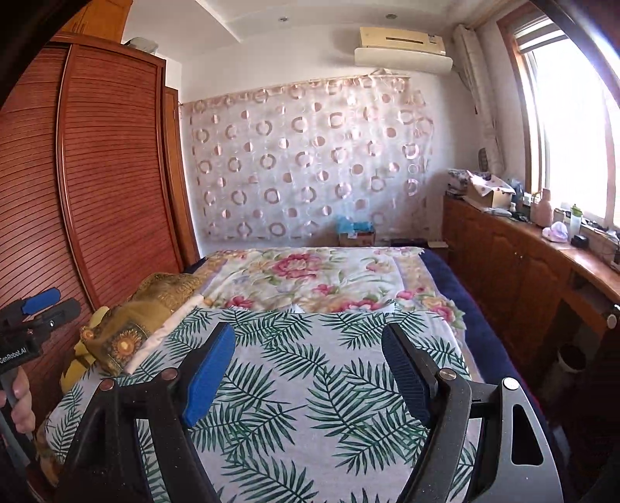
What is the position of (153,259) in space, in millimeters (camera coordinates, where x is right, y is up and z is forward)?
(-793, 55, 1083)

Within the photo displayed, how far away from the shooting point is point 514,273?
3.439 feet

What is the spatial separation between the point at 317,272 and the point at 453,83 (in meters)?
2.02

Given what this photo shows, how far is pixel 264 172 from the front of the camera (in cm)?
198.8

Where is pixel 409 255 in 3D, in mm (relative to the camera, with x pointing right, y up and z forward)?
(603, 91, 1419)

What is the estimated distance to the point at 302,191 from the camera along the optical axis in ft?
6.70

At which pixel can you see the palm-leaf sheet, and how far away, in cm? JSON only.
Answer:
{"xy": [310, 391], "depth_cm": 38.2}

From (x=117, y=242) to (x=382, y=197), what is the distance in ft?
6.32

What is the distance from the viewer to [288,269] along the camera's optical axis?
133.8 cm

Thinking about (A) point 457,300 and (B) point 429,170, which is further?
(B) point 429,170

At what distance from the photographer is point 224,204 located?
2153 millimetres

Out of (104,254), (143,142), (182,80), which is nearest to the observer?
(104,254)

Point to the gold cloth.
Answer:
(131, 321)

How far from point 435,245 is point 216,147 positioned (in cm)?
212.5

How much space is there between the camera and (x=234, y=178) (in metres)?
2.03

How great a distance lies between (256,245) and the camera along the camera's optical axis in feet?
7.54

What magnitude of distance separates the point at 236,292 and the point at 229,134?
1.51 metres

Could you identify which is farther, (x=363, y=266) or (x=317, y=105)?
(x=317, y=105)

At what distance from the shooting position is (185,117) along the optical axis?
5.761ft
